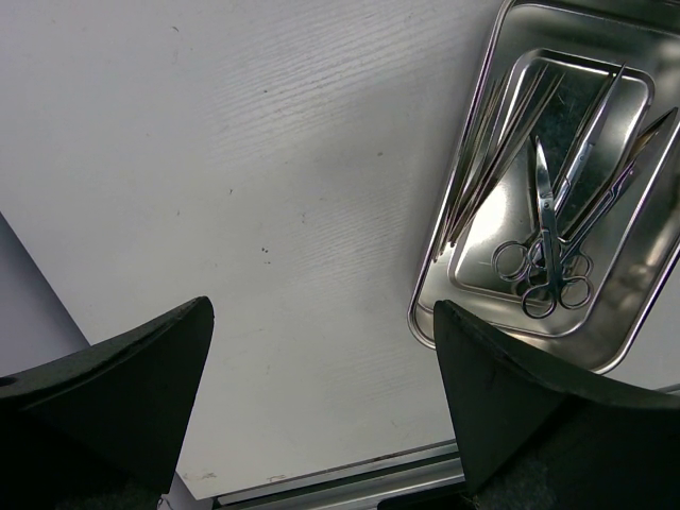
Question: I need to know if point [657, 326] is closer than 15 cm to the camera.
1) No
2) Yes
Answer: 1)

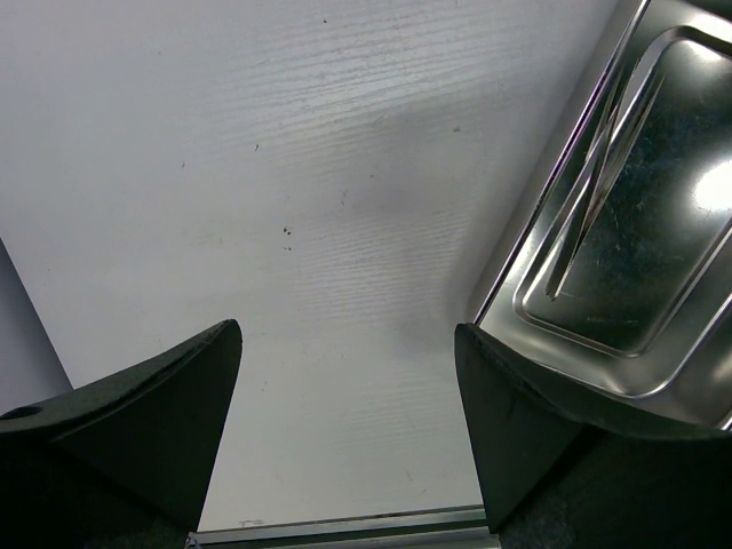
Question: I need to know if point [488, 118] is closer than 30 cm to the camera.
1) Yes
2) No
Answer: 1)

